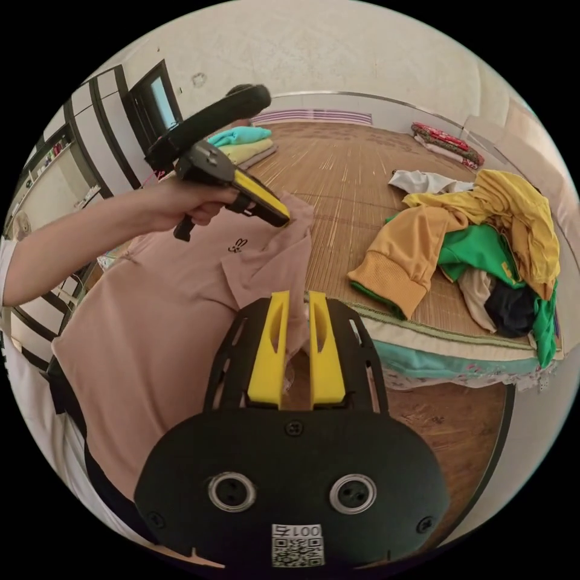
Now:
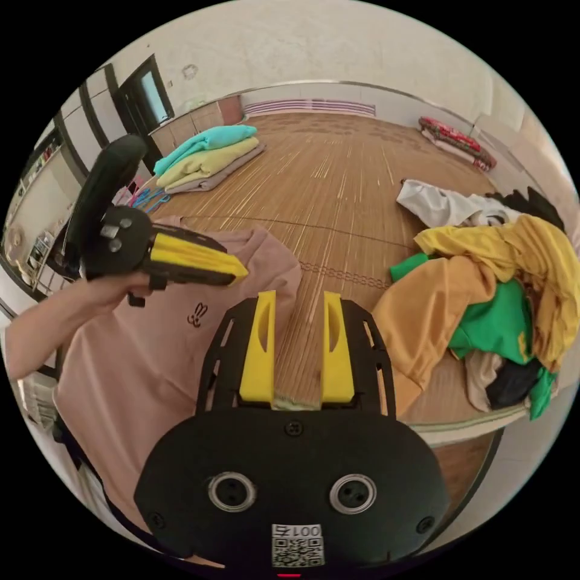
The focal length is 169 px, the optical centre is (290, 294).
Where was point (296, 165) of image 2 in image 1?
[306, 160]
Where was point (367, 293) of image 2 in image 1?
[370, 233]
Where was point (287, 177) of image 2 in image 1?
[300, 168]
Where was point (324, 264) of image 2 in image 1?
[336, 216]
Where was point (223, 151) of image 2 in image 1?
[245, 146]
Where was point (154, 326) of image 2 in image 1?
[193, 261]
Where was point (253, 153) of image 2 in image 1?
[268, 151]
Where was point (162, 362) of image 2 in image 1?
[200, 283]
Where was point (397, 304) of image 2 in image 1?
[393, 229]
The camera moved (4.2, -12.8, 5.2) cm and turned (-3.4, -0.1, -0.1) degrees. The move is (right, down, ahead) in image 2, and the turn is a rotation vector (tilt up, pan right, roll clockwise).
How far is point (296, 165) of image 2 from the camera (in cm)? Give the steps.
In image 1: (306, 160)
Lens distortion: too large to triangulate
Depth by eye: about 42.3 cm
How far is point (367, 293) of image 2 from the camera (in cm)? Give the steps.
In image 1: (370, 233)
Lens distortion: too large to triangulate
Depth by eye: about 22.1 cm
